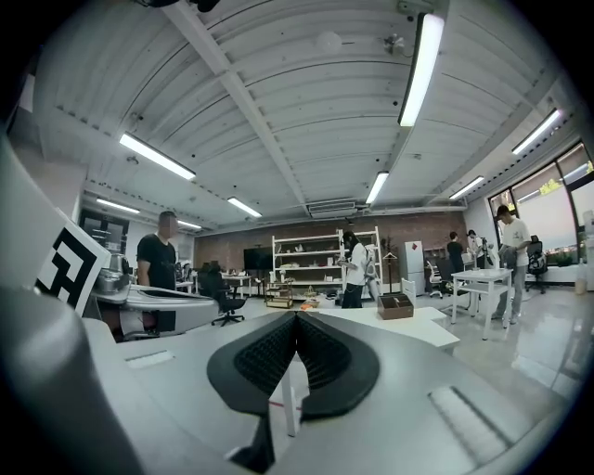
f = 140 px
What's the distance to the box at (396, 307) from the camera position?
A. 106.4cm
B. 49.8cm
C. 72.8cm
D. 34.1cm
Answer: C. 72.8cm
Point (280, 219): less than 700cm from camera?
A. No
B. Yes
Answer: B. Yes
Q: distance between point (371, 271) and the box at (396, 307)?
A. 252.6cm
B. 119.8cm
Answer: B. 119.8cm
